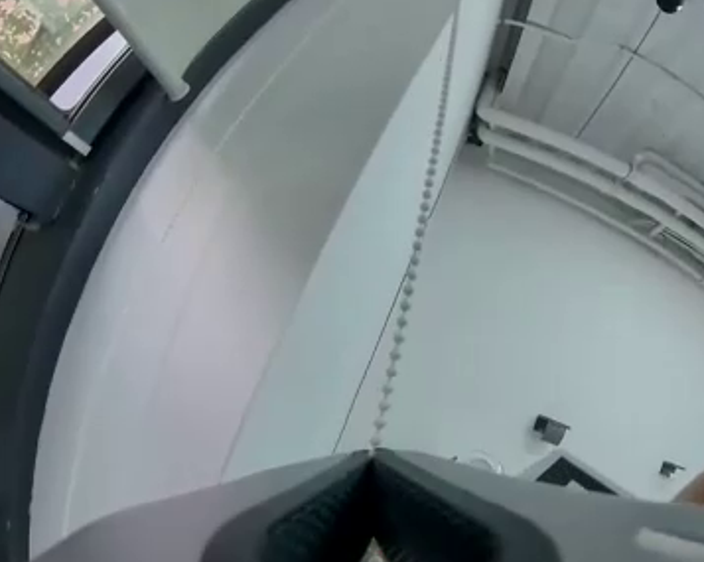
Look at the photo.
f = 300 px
Range to pixel x=176, y=194? (in centimetres)
26 centimetres.

Range to pixel x=535, y=279? (in centimetres)
171 centimetres.

Range to pixel x=387, y=539? (in centimetres)
8 centimetres.

Range to pixel x=296, y=68? (in centimetres)
28 centimetres.

